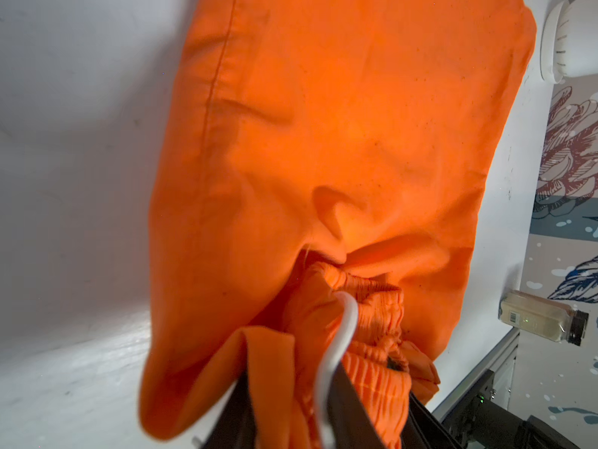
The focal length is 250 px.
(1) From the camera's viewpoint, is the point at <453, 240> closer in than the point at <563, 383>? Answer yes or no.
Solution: yes
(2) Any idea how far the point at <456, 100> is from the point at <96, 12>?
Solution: 248 mm
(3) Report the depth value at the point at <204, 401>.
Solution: 73 mm
